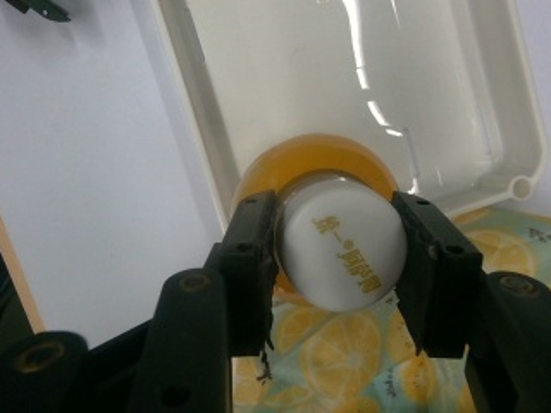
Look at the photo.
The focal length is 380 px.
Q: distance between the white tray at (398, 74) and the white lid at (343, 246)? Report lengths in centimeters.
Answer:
I'd say 20 centimeters.
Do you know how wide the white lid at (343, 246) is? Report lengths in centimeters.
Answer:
Probably around 3 centimeters.
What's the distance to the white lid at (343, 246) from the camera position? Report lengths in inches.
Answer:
Somewhere near 3 inches.
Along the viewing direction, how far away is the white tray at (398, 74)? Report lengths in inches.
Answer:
Depth: 10 inches.
